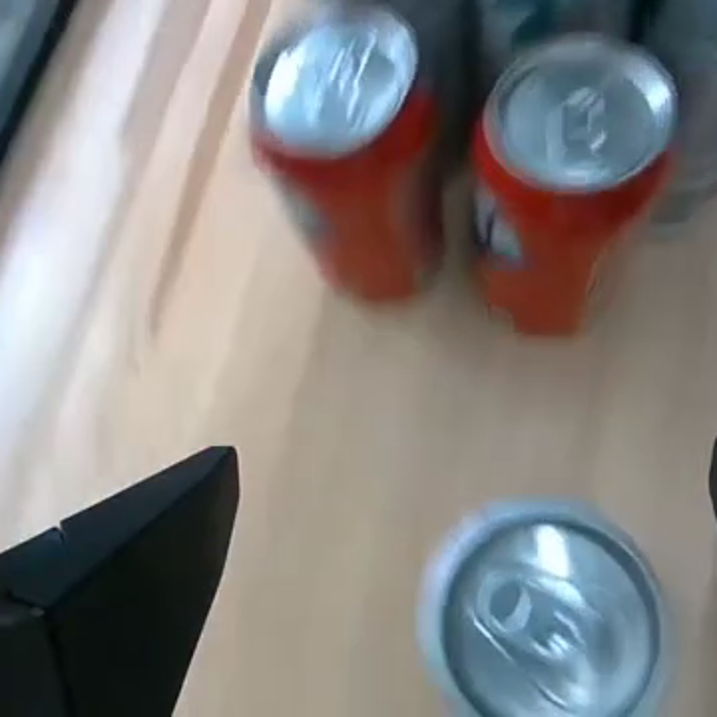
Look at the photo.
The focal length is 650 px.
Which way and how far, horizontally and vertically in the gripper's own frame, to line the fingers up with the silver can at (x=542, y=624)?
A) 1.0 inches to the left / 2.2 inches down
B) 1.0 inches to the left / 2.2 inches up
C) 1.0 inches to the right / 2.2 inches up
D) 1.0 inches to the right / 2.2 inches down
D
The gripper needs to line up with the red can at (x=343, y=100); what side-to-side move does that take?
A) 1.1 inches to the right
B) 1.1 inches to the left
B
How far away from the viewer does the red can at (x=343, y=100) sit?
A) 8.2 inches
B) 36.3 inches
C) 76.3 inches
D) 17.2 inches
A
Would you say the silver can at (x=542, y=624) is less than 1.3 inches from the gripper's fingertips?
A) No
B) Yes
A
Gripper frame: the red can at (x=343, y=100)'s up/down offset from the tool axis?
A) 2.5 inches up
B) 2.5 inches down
A
